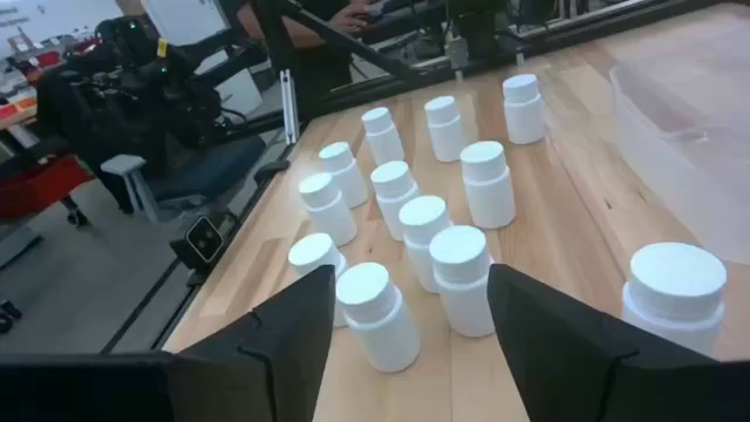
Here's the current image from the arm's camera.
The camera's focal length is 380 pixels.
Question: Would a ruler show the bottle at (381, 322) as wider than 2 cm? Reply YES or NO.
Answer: YES

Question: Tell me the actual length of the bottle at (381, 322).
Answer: about 7.8 cm

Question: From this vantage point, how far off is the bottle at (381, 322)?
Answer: about 23.3 cm

